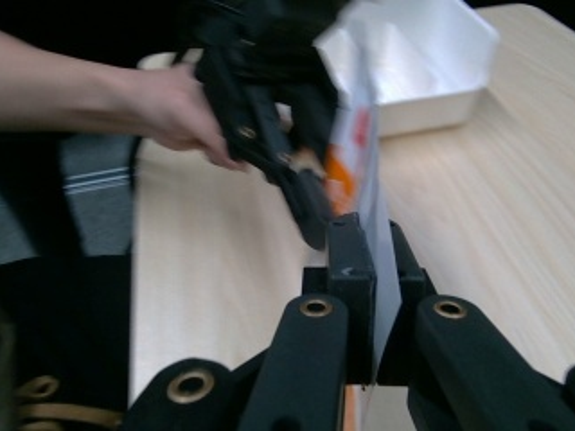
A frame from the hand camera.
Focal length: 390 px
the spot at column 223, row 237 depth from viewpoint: 33.7 cm
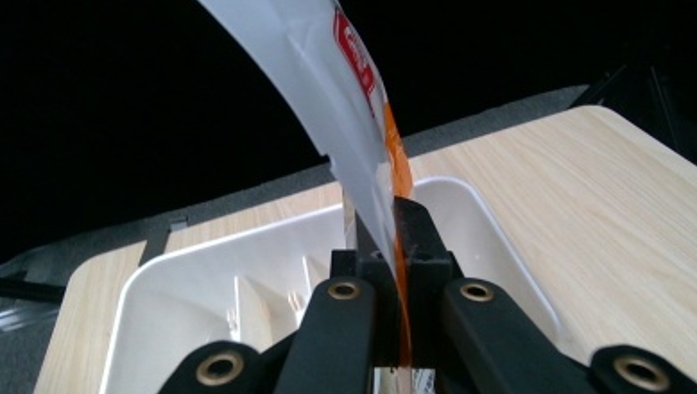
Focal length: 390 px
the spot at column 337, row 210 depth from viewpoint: 26.2 cm
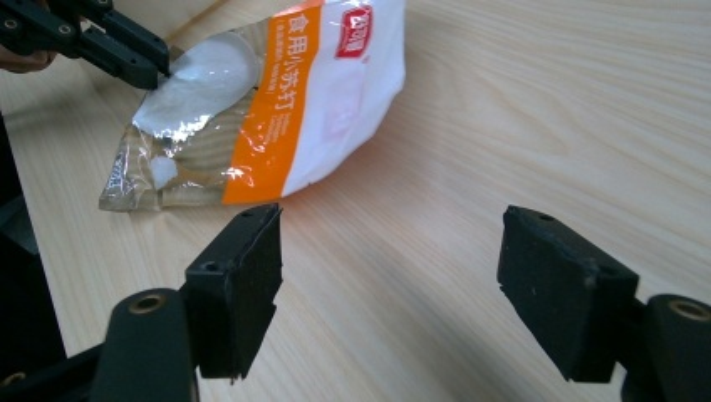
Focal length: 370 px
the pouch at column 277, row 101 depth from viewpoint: 20.9 cm
